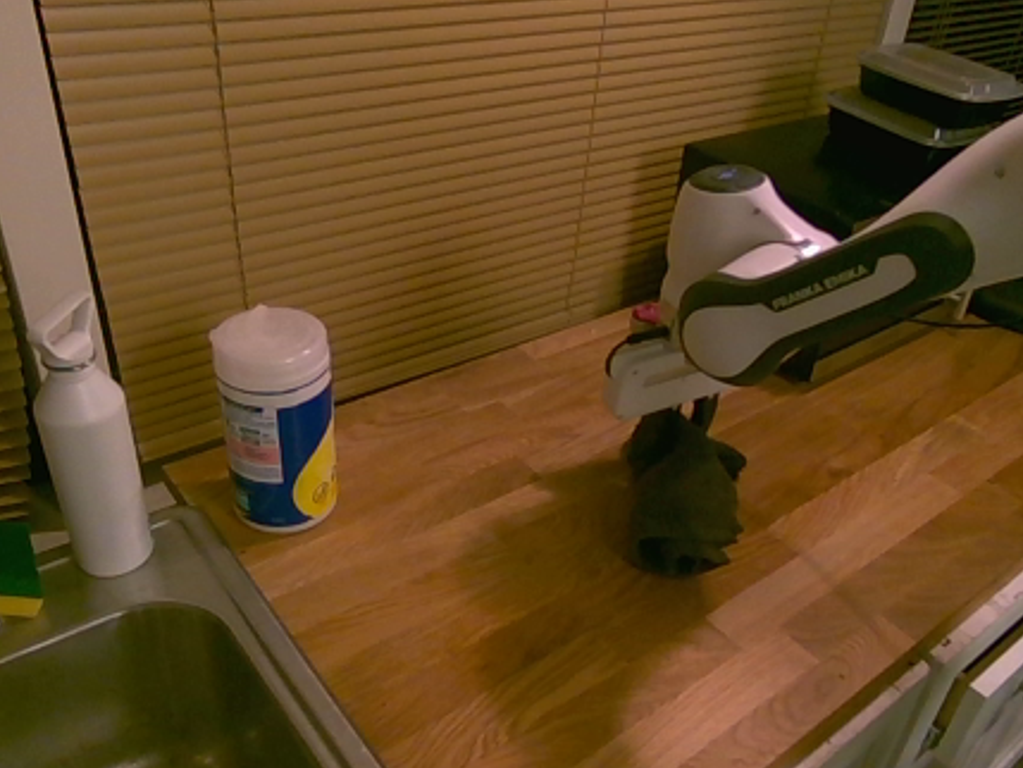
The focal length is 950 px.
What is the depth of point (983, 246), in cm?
63.4
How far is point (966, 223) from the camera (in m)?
0.63
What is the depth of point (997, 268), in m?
0.64
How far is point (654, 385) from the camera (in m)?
0.95
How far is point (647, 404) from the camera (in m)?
0.96
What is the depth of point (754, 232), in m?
0.83
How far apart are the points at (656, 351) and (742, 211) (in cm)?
17.2
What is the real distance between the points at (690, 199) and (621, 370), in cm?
18.1
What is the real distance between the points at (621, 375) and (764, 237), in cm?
19.2
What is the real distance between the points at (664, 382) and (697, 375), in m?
0.04
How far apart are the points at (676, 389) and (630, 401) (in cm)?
5.2
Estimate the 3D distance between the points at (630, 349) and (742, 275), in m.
0.18
